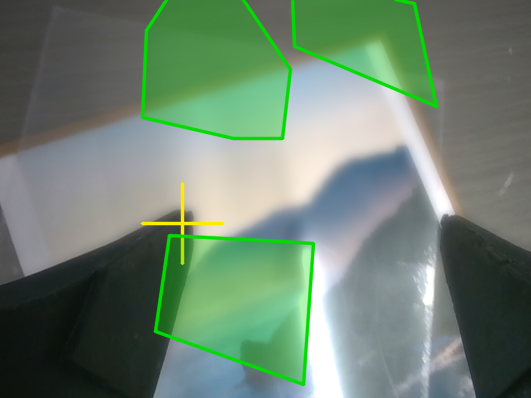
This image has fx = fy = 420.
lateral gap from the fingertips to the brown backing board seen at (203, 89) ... 0.086 metres left
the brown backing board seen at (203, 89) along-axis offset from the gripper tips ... 0.163 metres
